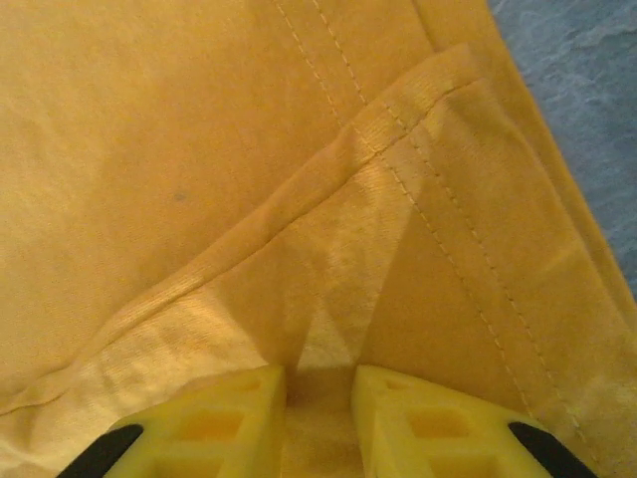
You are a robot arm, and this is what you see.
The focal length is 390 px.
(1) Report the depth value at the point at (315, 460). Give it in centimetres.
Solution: 9.4 centimetres.
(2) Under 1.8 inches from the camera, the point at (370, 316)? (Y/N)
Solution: N.
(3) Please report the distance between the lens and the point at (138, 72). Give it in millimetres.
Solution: 89 millimetres.
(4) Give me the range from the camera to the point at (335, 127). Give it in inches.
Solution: 3.1 inches.
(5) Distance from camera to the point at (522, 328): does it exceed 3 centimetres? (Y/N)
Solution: Y.
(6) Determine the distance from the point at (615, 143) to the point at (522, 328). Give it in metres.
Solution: 0.038 metres.
